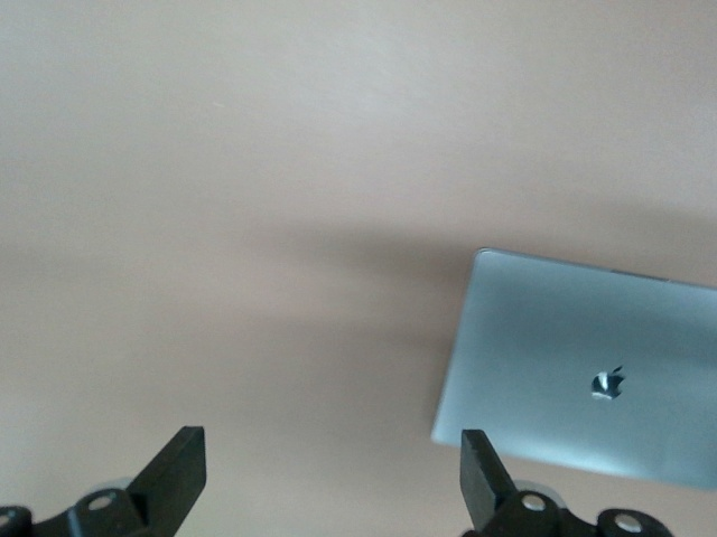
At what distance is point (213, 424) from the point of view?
476mm

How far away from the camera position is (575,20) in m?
0.347

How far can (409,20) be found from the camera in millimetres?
355

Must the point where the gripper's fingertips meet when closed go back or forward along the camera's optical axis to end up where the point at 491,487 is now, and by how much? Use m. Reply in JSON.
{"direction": "back", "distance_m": 0.050}

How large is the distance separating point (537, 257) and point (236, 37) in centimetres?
32.8

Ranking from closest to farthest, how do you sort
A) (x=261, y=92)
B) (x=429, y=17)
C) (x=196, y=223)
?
1. (x=429, y=17)
2. (x=261, y=92)
3. (x=196, y=223)

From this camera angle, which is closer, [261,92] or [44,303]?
[261,92]

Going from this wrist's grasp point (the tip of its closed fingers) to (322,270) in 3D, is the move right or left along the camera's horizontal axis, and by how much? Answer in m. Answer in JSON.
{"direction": "left", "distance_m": 0.028}

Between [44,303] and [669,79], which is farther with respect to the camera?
[44,303]

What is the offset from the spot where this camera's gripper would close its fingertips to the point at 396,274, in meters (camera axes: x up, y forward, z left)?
(0.061, 0.251, -0.043)

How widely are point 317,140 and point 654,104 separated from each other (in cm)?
28.7

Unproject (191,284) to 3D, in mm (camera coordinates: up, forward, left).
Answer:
(-11, 432, 171)

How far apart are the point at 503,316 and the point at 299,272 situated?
0.657ft

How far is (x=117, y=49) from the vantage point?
37.6cm

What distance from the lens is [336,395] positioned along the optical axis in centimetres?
45.6

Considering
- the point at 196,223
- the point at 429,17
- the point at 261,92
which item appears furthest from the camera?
the point at 196,223

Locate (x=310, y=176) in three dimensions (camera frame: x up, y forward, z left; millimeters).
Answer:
(89, 395, 46)

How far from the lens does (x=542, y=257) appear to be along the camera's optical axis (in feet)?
1.311

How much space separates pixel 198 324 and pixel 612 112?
0.431 m

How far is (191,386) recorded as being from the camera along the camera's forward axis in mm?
464

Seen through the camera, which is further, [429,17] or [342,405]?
[342,405]

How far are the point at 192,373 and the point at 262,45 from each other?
0.329 metres

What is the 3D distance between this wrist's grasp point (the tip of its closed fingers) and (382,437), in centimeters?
32.4

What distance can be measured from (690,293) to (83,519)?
0.477 metres

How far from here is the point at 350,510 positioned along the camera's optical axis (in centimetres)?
49.4

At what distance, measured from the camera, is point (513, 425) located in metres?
0.447

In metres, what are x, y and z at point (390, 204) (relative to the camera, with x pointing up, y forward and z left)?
(0.063, 0.397, -0.026)
